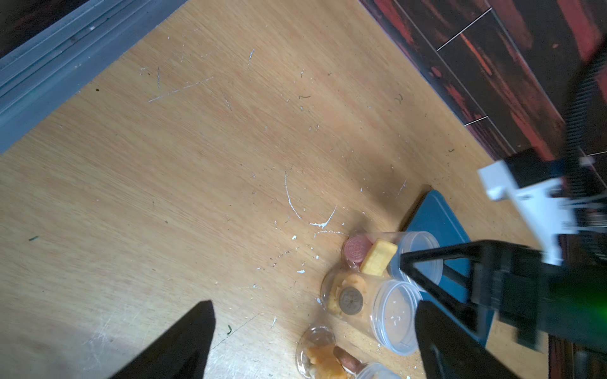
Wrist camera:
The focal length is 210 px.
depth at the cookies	11.2 inches.
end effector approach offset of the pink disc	7.3 inches.
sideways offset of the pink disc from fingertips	Right by 2.8 inches.
